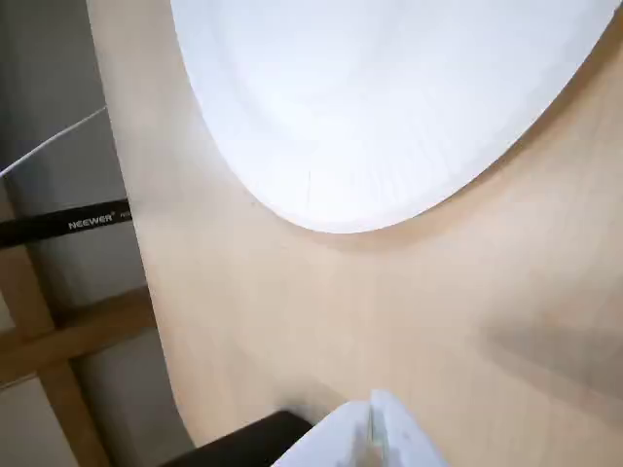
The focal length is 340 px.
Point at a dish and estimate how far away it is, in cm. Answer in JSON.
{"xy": [390, 107], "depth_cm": 10.4}
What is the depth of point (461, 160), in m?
0.091
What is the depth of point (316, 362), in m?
0.178
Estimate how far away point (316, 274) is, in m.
0.157
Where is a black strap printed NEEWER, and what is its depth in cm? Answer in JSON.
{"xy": [67, 224], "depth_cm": 36.9}
